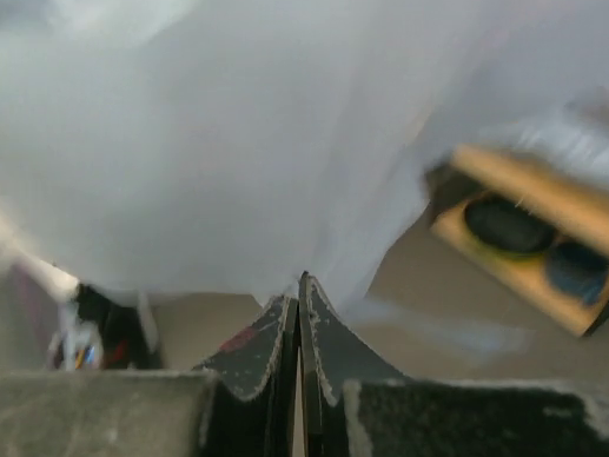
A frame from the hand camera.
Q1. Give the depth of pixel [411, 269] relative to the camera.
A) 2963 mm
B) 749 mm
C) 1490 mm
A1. B) 749 mm

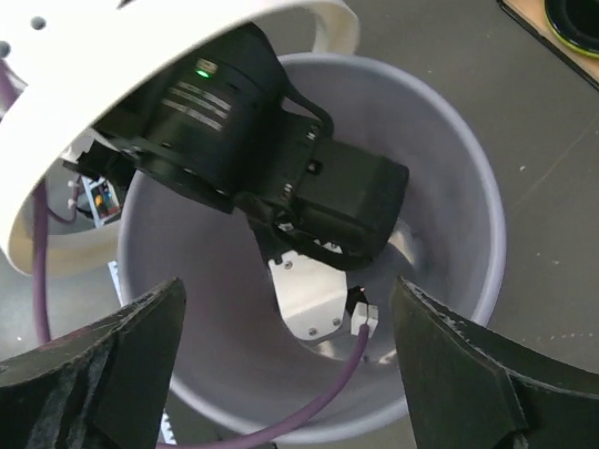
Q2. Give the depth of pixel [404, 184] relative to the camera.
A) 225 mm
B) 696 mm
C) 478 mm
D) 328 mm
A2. A) 225 mm

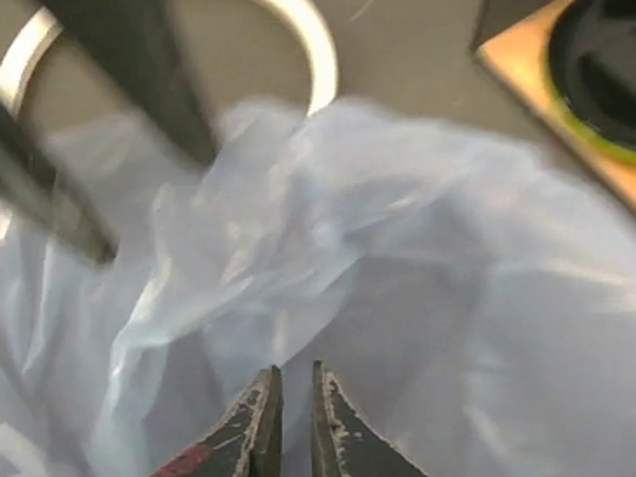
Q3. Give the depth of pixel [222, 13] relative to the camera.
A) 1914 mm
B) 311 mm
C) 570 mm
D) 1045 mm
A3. C) 570 mm

